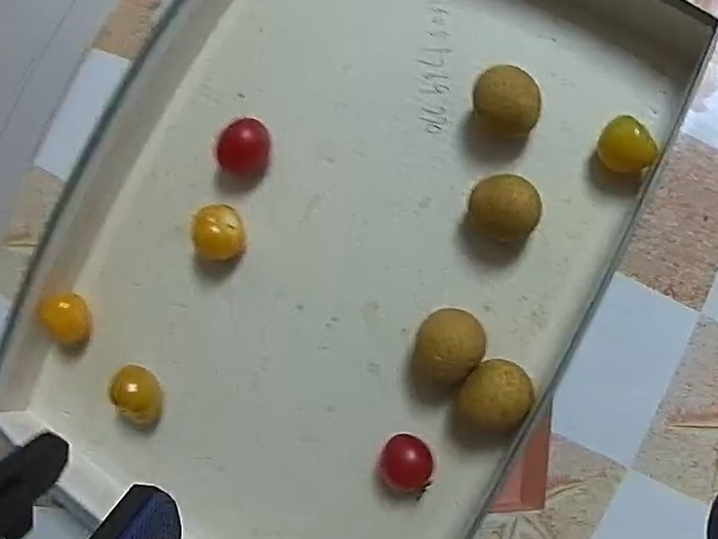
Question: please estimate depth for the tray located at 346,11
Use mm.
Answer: 257

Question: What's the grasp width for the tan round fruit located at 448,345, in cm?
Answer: 2.4

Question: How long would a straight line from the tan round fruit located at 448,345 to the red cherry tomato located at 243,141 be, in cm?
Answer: 11.5

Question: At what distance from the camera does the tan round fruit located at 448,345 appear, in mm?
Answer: 217

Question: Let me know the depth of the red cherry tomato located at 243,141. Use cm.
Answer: 23.6

